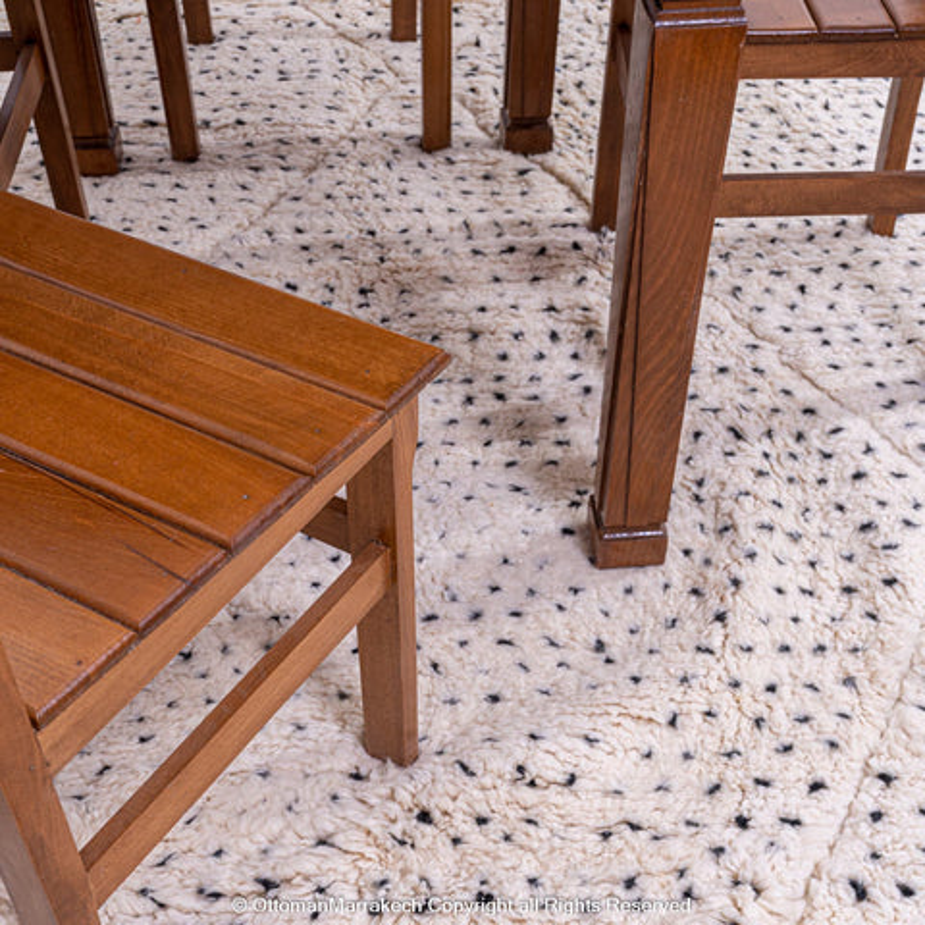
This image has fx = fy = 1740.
1. How much extra depth does the joint of wooden leg @ (x=625, y=544) have over the tapered wooden leg @ (x=397, y=607)? Give it in metres.
0.36m
2. Check the photo: how much farther is the spot at (x=898, y=422) than the spot at (x=870, y=663)? Give it in metres.
0.32m
3. Looking at this photo, is the spot at (x=478, y=205) farther from the camera than the wooden slat @ (x=232, y=725)? (Y/N)
Y
4. What distance separates the spot at (x=594, y=330) from the camera? Give it in metres.
2.50m
5. How far do you reckon the tapered wooden leg @ (x=397, y=607) is from the joint of wooden leg @ (x=625, y=544)? Give it in metres.
0.45m
6. Determine the distance from the spot at (x=478, y=205) to the wooden slat @ (x=232, y=725). Give it in metres.
1.37m
7. Any idea how far the spot at (x=898, y=422) is from the spot at (x=870, y=663)? Give it in metres.
0.44m
